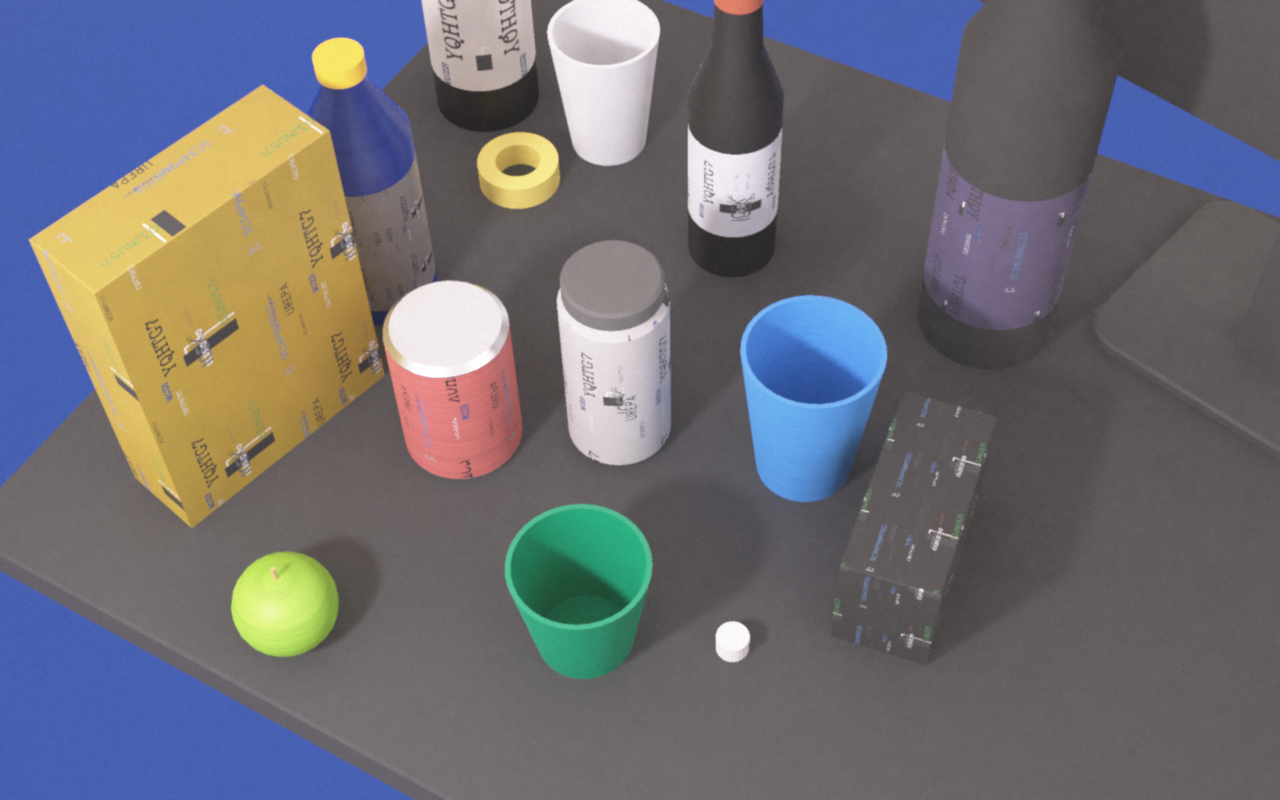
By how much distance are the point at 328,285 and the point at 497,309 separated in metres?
0.104

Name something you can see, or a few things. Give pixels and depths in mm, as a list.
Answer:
- box (218, 301): 950 mm
- cap (732, 641): 975 mm

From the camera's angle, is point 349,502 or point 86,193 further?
point 86,193

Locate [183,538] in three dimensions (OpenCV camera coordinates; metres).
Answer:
(-0.278, 0.084, 1.042)

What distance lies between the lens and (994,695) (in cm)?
96.5

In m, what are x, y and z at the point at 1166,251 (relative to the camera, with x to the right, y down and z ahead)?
(0.356, -0.100, 1.154)

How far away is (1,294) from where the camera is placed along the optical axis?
235.7 centimetres

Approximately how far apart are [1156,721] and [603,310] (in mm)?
384

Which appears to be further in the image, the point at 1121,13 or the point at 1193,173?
the point at 1193,173

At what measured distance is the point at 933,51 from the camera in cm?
261.9

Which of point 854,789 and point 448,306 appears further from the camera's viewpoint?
point 448,306

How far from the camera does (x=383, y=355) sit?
1.126 m

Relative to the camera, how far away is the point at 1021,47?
36.10 inches

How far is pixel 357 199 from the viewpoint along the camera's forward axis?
3.436 feet

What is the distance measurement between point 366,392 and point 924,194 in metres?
0.415

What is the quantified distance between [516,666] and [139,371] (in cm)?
26.8

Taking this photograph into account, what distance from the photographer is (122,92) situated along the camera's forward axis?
2.604 metres

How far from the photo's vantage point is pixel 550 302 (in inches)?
45.33
